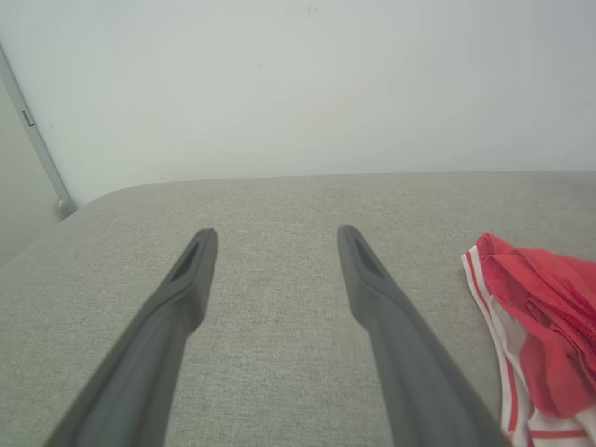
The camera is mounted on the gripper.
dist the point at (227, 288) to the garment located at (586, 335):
0.253 meters
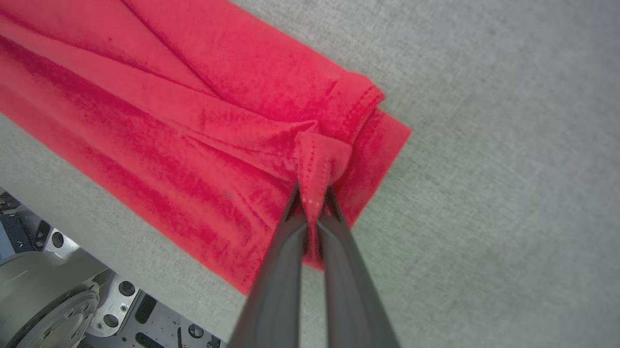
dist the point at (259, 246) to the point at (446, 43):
0.130 meters
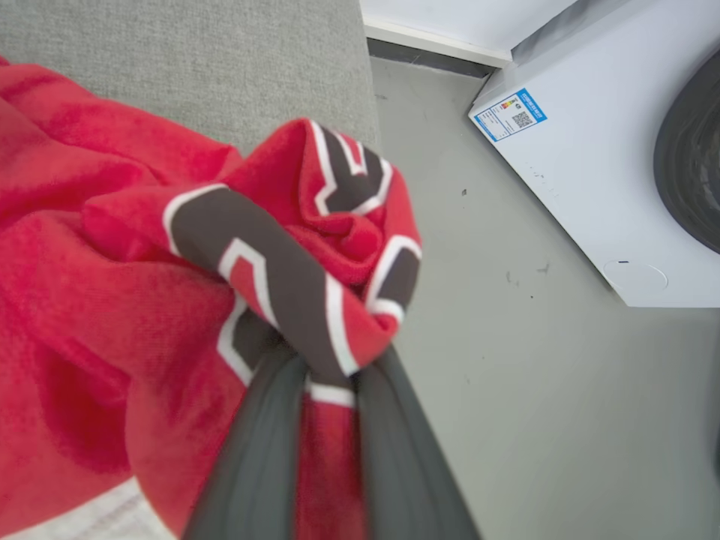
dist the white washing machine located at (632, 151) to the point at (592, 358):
0.455 meters
